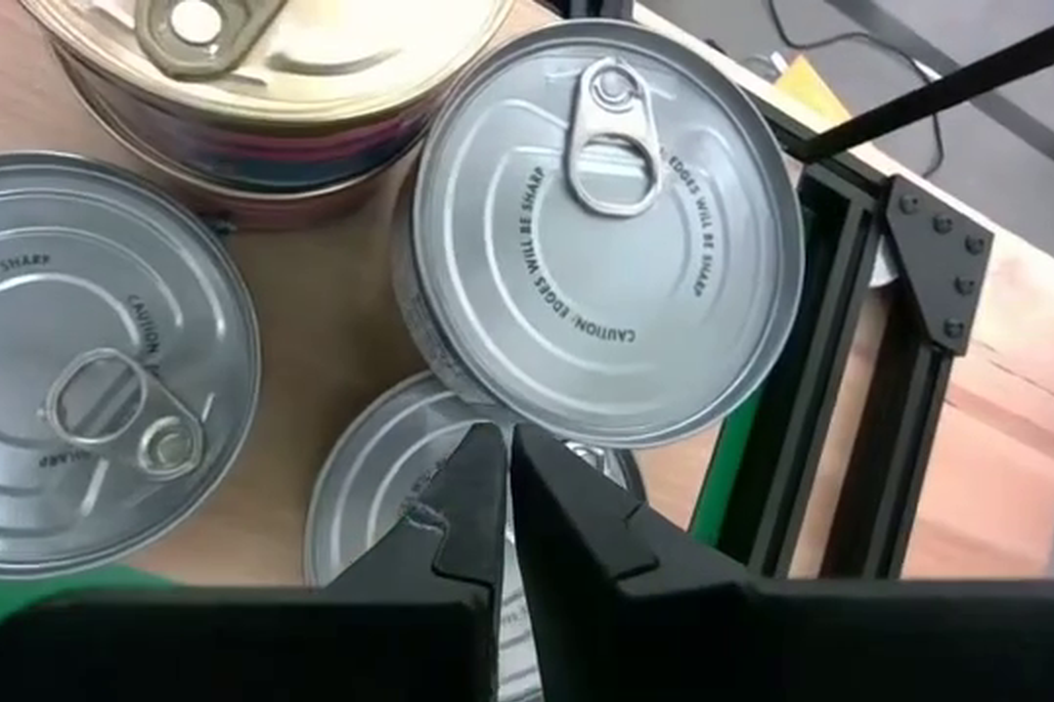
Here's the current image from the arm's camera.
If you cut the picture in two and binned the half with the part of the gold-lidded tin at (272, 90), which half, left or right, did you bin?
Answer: left
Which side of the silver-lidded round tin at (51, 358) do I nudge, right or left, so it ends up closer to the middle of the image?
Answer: left
